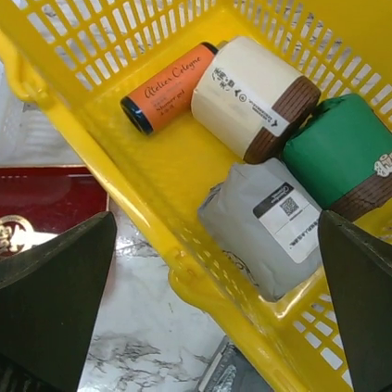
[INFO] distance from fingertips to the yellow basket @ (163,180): 0.318 meters
